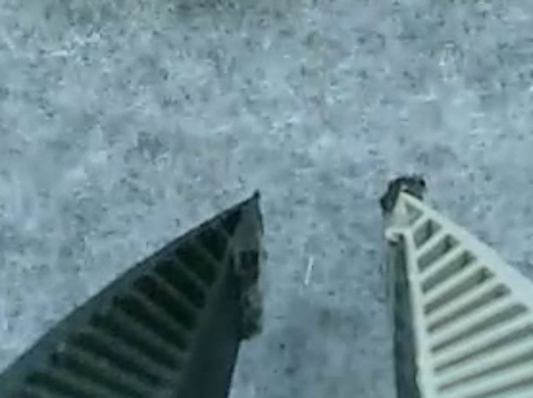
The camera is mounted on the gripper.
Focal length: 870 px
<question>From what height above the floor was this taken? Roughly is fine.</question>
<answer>5 inches</answer>
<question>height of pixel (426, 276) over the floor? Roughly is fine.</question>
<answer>1 inch</answer>
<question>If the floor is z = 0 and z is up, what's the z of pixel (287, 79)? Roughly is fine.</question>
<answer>0 inches</answer>
